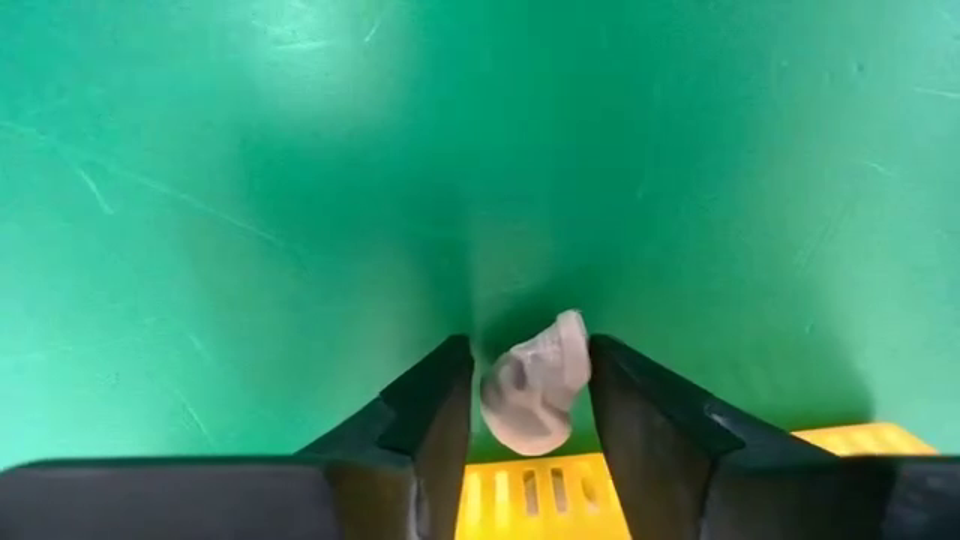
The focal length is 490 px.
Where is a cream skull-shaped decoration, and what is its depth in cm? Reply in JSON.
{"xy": [534, 386], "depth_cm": 9.7}
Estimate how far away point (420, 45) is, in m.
0.079
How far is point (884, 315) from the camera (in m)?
0.109
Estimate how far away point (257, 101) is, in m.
0.082
